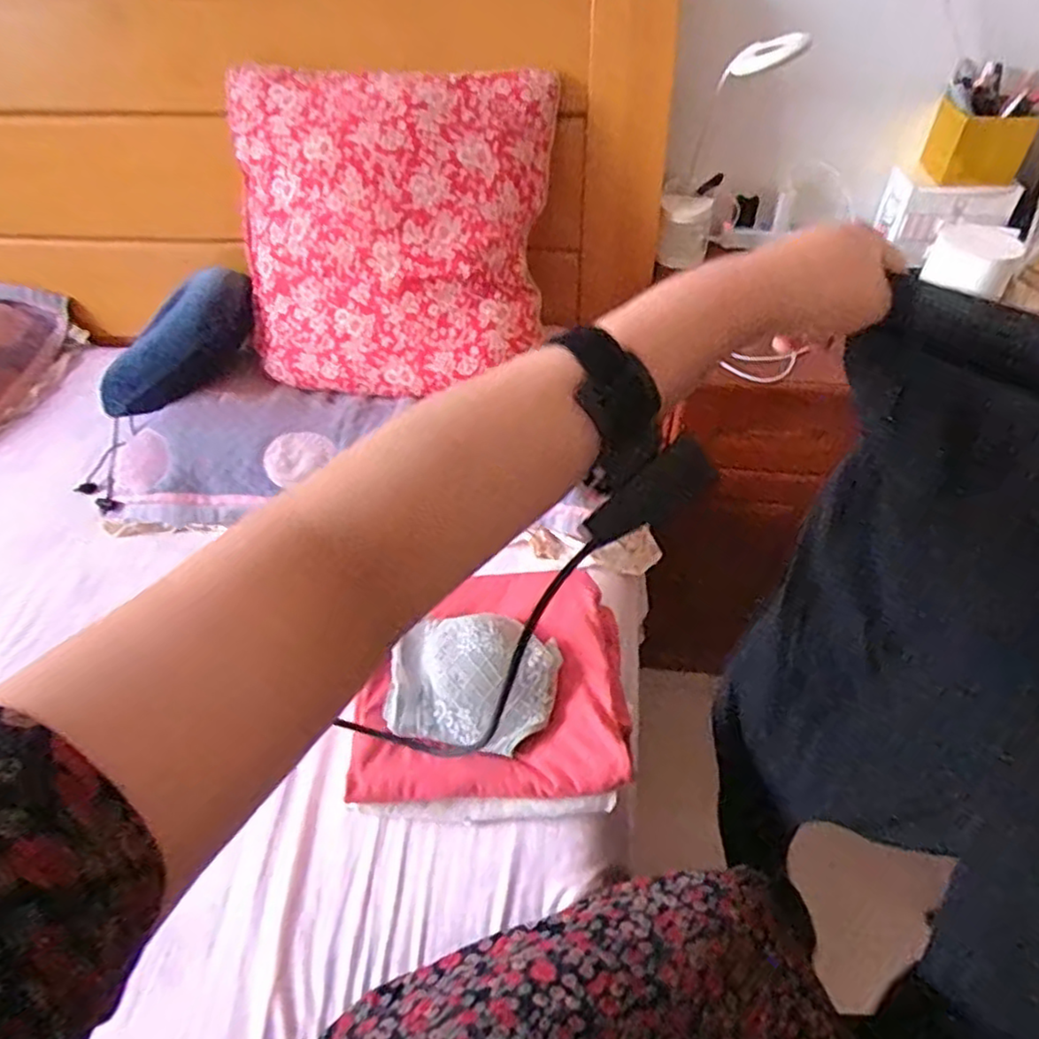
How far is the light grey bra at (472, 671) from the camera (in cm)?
70.5
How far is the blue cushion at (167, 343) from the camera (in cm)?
102.5
